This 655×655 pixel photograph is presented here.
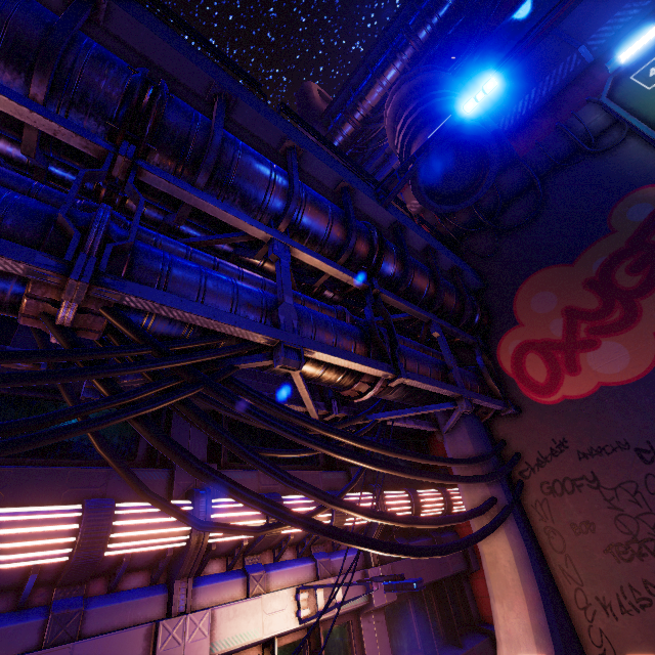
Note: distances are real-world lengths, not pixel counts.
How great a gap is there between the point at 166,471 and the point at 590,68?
20.2 meters

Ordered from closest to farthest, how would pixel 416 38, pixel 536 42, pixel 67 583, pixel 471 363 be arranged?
1. pixel 67 583
2. pixel 471 363
3. pixel 536 42
4. pixel 416 38

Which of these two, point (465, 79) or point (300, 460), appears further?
point (465, 79)

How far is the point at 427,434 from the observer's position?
1370 centimetres

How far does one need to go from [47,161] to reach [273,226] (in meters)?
3.67

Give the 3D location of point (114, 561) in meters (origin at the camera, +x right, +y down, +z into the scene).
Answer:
(-3.50, 3.84, 5.38)

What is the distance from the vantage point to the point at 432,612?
9.96 m

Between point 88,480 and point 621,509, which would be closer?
point 88,480

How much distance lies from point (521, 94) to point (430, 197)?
29.2 feet

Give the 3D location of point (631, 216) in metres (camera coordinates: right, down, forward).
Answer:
(8.37, -3.05, 9.01)

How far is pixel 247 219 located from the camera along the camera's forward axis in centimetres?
548

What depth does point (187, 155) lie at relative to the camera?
5016 millimetres

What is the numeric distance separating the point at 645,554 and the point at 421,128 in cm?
1273

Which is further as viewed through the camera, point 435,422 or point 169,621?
point 435,422

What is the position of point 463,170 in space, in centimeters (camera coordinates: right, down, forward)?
(418, -484, 1009)

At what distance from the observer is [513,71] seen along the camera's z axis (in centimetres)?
1514

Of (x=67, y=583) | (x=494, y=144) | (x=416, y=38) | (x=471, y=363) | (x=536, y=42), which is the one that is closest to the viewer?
(x=67, y=583)

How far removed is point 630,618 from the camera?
706cm

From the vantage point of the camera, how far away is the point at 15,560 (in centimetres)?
446

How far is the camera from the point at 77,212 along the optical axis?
12.4 ft

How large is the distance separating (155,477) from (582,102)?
19031mm

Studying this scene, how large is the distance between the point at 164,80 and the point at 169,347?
4.29 m

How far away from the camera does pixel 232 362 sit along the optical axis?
4.53 metres
